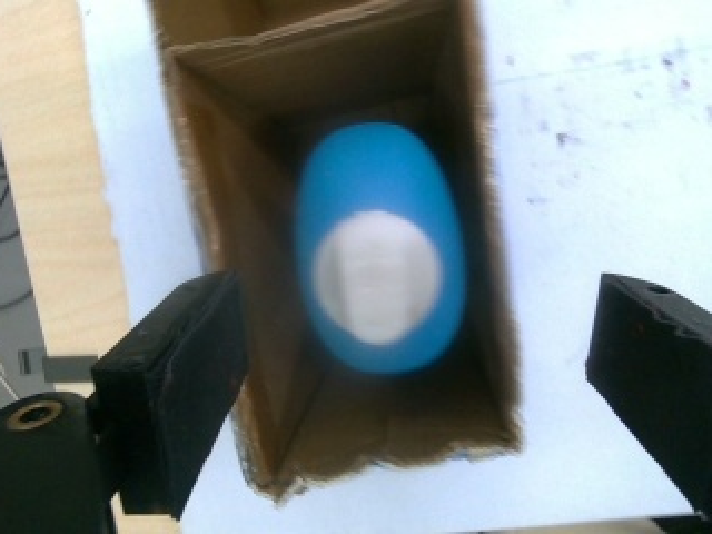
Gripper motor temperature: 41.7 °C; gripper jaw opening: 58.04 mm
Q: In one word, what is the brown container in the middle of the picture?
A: Box
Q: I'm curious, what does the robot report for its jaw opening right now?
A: 58.04 mm
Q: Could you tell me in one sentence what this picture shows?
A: A rounded blue object with a pale round patch sits inside an open cardboard box on a white, marked surface, with black gripper fingers on either side.
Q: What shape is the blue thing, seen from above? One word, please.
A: Oval
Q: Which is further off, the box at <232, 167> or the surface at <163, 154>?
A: surface at <163, 154>
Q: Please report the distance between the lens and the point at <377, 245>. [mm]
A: 143
